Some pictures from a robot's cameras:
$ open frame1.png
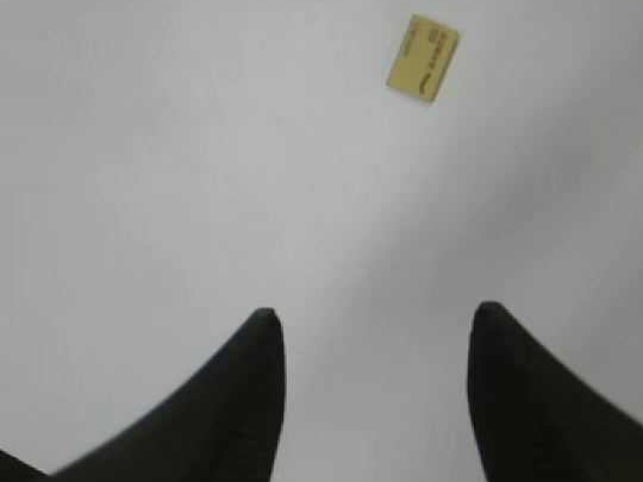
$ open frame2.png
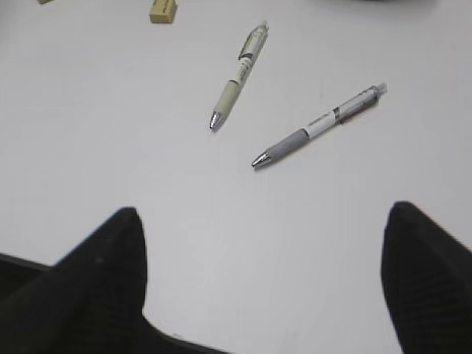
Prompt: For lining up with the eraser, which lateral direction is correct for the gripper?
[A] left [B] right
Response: [A]

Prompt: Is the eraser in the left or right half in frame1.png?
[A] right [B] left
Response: [A]

